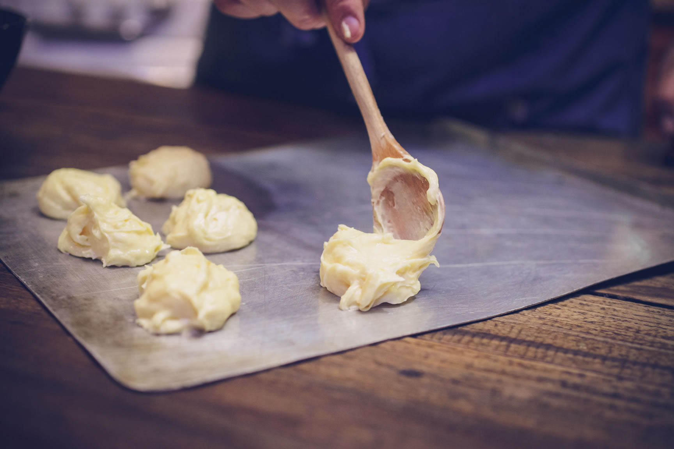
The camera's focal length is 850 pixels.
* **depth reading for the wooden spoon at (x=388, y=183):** 62.0 centimeters
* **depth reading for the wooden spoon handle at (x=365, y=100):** 63.5 centimeters
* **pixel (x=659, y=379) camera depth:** 50.2 centimeters
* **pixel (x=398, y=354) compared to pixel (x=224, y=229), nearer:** pixel (x=398, y=354)
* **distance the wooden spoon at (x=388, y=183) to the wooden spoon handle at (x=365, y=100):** 6.7 centimeters
